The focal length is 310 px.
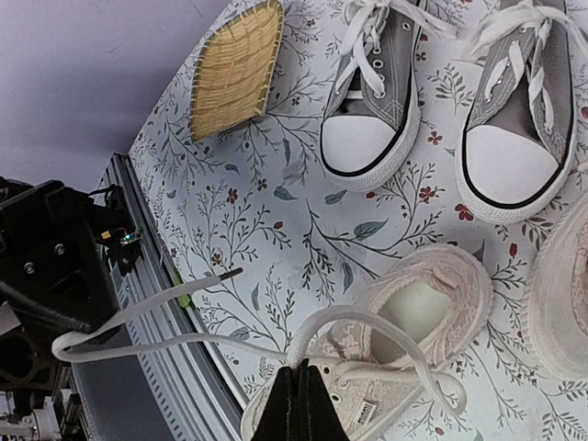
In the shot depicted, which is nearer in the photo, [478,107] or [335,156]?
[478,107]

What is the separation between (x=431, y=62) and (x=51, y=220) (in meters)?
0.329

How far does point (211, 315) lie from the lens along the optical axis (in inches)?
13.61

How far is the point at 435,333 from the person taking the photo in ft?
0.520

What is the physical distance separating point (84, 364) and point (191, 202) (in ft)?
1.714

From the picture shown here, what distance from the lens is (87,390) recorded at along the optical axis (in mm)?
538

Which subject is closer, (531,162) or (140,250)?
(531,162)

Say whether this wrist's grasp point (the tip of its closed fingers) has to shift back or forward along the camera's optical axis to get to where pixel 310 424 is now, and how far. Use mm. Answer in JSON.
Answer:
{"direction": "back", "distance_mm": 30}

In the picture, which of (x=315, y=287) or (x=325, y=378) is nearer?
(x=325, y=378)

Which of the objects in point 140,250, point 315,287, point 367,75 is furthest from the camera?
point 140,250

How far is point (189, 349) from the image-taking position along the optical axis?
14.13 inches

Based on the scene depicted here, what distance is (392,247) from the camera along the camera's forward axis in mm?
246

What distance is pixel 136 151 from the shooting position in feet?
1.847

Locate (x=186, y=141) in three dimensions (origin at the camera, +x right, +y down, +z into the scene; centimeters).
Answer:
(-16.9, -11.8, 45.6)

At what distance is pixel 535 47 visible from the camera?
150 millimetres

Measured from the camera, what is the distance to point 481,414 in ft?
0.567

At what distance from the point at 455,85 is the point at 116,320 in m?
0.300

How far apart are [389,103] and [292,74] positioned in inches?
6.75

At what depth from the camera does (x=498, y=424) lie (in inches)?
6.41

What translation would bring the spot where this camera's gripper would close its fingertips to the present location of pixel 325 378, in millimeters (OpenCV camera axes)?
(18, 49, 88)

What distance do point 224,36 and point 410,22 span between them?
0.309m

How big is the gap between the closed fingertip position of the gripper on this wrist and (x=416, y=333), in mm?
101

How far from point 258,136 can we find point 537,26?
0.308 m

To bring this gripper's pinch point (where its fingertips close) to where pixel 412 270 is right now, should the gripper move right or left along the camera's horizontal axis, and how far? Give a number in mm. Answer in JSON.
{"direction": "right", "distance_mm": 62}

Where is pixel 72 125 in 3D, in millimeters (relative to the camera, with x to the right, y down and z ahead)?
(-486, -202, 542)

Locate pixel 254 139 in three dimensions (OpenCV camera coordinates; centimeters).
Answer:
(-5.0, -9.5, 36.6)

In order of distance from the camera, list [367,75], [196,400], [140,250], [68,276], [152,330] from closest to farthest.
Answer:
[68,276], [367,75], [196,400], [152,330], [140,250]
